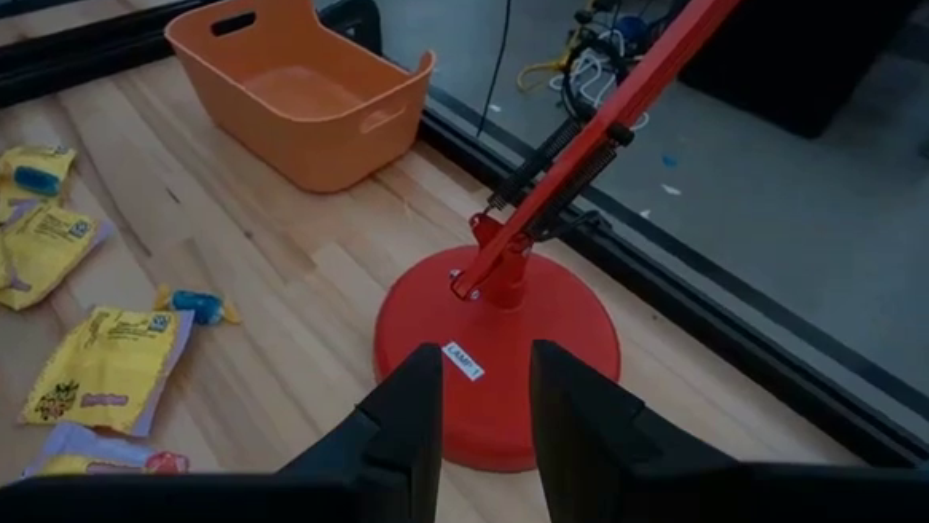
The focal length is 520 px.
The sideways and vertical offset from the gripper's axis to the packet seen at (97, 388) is 19.1 centimeters to the left and 10.4 centimeters down.
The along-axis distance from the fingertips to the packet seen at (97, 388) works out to 14.7 centimeters.
